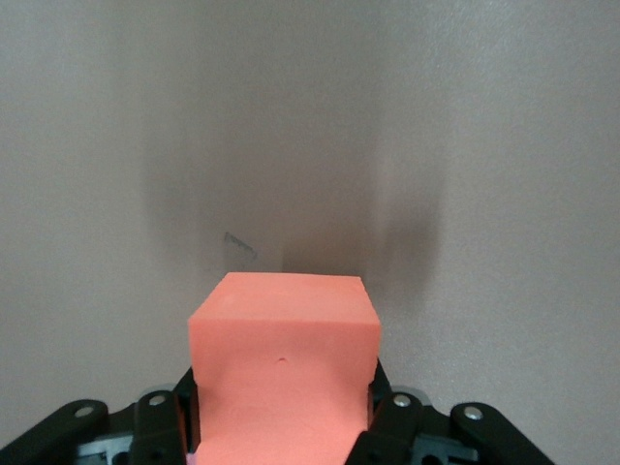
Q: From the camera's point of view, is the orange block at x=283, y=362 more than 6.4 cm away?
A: Yes.
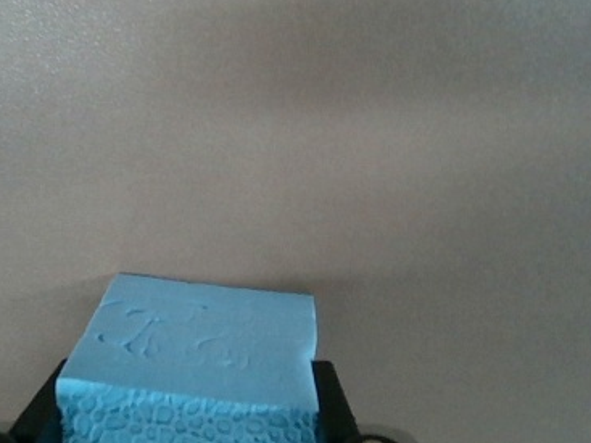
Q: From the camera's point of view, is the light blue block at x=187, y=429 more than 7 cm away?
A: Yes.
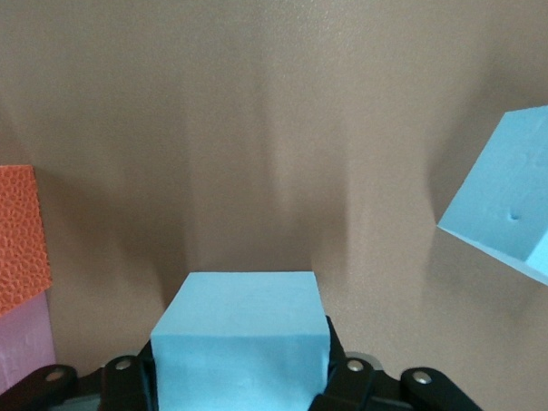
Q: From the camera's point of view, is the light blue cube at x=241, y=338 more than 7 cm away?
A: Yes.
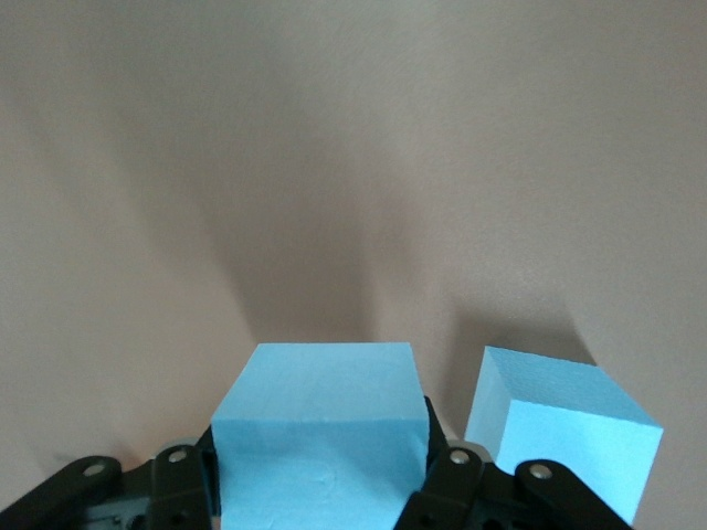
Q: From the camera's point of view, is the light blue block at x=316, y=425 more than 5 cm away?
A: Yes.
